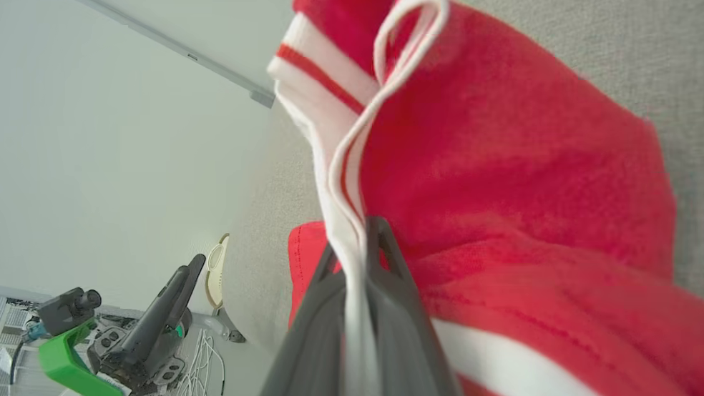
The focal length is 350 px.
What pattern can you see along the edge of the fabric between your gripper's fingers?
Red and white stripes
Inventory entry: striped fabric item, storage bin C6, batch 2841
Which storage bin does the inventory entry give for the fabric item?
Bin C6
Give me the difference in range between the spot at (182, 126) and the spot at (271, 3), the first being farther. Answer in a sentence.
The extra depth of the spot at (182, 126) over the spot at (271, 3) is 0.39 metres.
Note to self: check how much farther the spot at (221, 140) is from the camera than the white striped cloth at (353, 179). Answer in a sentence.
The spot at (221, 140) sits deeper in the scene than the white striped cloth at (353, 179), by 1.28 metres.
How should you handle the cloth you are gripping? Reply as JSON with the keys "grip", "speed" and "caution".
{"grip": "firm pinch on the folded edge", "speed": "slow", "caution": "avoid pulling hard enough to stretch the fabric"}
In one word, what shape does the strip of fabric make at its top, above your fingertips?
Loop
